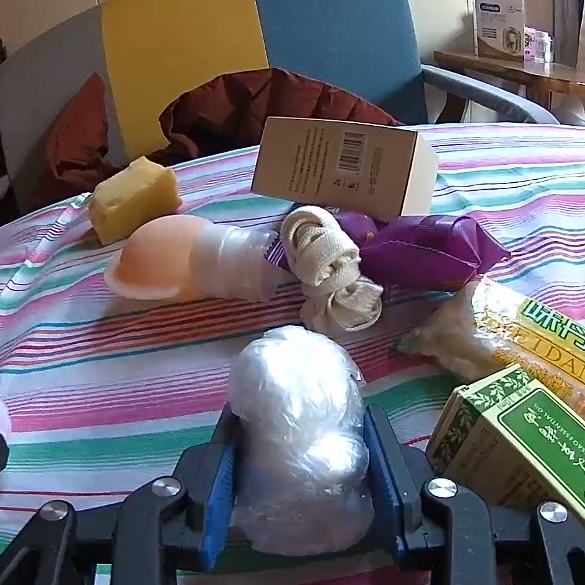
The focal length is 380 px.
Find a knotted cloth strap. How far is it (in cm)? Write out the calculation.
Location: (336, 271)
Edge pixels: (316, 207), (349, 331)
Size in pixels = √((349 - 316)² + (331 - 207)²) = 128 px
Actual size ≈ 4.9 cm
Distance = focal length · actual size / size in pixels = 380 · 4.9 / 128 = 14.5 cm
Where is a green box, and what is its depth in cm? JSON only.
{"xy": [546, 451], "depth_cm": 7.8}
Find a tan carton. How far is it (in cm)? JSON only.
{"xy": [341, 164], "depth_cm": 19.2}
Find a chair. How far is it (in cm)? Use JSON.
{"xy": [242, 36], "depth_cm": 69.6}
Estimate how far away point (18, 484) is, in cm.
11.5
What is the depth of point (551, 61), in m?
0.932
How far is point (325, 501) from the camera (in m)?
0.089
